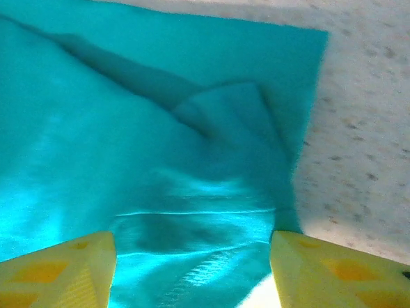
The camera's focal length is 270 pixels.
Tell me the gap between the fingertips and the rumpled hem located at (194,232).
Estimated at 1.0cm.

